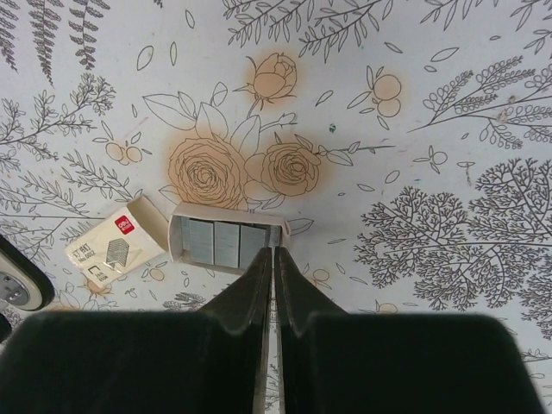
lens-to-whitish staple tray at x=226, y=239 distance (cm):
16.5
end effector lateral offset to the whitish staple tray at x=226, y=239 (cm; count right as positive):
-2.3
